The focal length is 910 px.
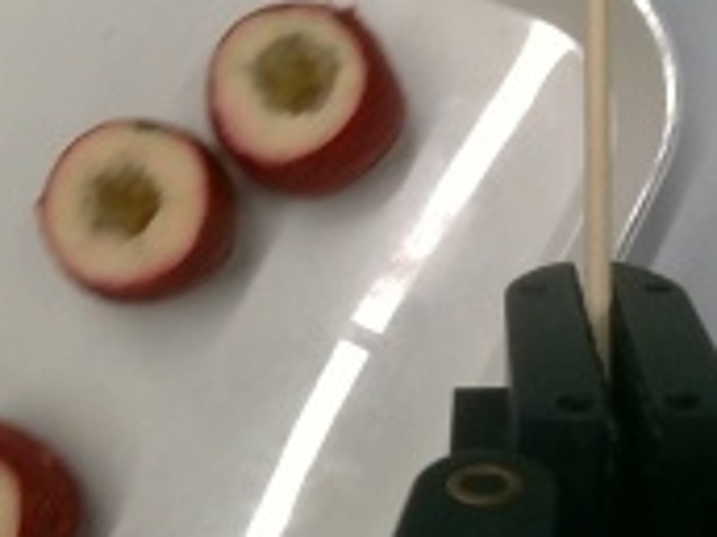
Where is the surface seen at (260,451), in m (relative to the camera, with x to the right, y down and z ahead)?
(-0.016, 0.030, 0.153)

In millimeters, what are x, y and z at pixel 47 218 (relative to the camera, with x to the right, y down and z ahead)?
(-47, -8, 147)

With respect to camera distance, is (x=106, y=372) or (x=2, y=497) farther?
(x=106, y=372)

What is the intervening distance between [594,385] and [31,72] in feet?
0.435

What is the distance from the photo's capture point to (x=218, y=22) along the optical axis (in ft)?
0.555

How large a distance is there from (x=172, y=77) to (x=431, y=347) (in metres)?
0.068

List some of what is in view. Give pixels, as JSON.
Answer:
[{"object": "skewer", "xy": [598, 39]}]

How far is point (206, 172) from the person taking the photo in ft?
0.473

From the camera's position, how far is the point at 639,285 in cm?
9.2

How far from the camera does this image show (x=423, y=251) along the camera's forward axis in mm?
154

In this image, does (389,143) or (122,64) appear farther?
(122,64)

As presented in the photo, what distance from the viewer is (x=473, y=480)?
0.235 feet

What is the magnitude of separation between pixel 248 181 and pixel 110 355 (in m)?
0.038

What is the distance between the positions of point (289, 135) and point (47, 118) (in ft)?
0.181

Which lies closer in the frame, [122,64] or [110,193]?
[110,193]

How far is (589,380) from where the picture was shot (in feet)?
0.261

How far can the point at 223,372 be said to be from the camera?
0.157 m

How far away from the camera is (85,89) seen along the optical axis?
17.2cm
